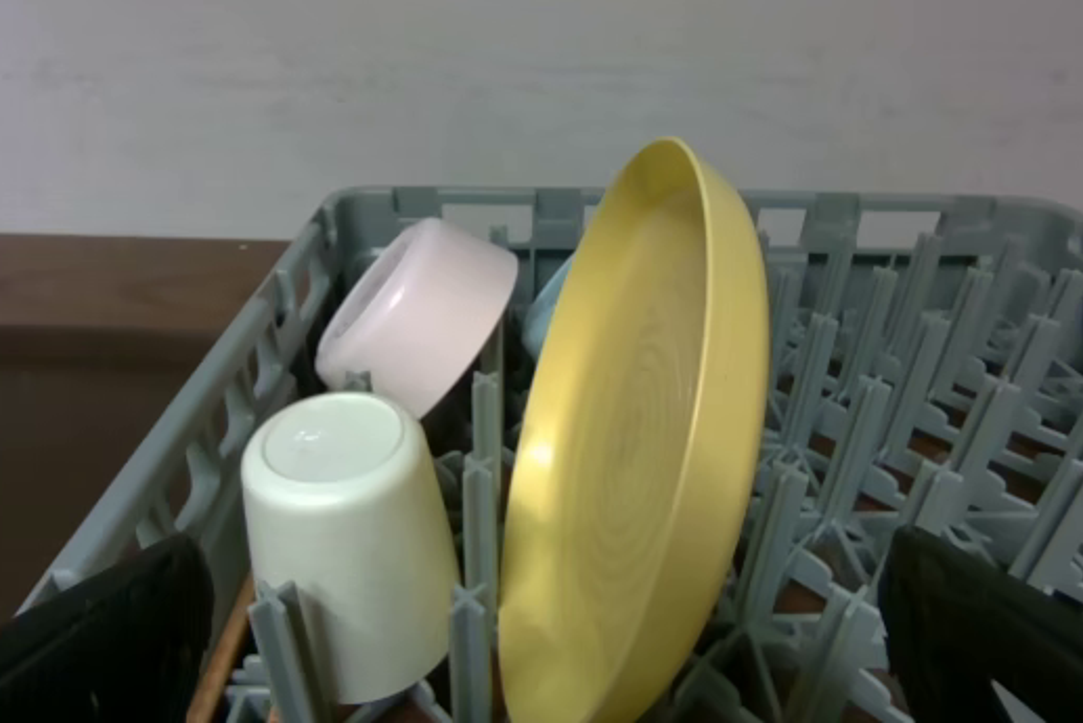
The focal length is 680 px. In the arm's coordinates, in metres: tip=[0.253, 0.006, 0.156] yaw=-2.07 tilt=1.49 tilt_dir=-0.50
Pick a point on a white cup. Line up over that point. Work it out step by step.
White cup: pixel (344, 506)
Where the gripper would land: below the picture
Offset right in the picture ≈ -0.054 m
Offset up in the picture ≈ 0.080 m
Picture right, in the arm's axes = (cos(yaw), sin(yaw)) = (cos(-2.07), sin(-2.07)) = (-0.479, -0.878)
Picture up, in the arm's axes = (-sin(yaw), cos(yaw)) = (0.878, -0.479)
Move = offset right × picture right + offset up × picture up = -0.054 × (-0.479, -0.878) + 0.080 × (0.878, -0.479) = (0.096, 0.009) m
Target = tip + move = (0.253, 0.006) + (0.096, 0.009) = (0.349, 0.015) m
Length of the move = √(0.096² + 0.009²) = 0.096 m
Lined up before moving (within 0.02 m)? 0.096 ≥ 0.02, so no
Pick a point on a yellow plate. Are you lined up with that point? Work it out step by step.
Yellow plate: pixel (644, 415)
Where the gripper would land: below the picture
Offset right in the picture ≈ 0.039 m
Offset up in the picture ≈ 0.134 m
Picture right, in the arm's axes = (cos(yaw), sin(yaw)) = (cos(-2.07), sin(-2.07)) = (-0.479, -0.878)
Picture up, in the arm's axes = (-sin(yaw), cos(yaw)) = (0.878, -0.479)
Move = offset right × picture right + offset up × picture up = 0.039 × (-0.479, -0.878) + 0.134 × (0.878, -0.479) = (0.099, -0.098) m
Target = tip + move = (0.253, 0.006) + (0.099, -0.098) = (0.352, -0.092) m
Length of the move = √(0.099² + (-0.098)²) = 0.139 m
Lined up (within 0.02 m)? 0.139 ≥ 0.02, so no
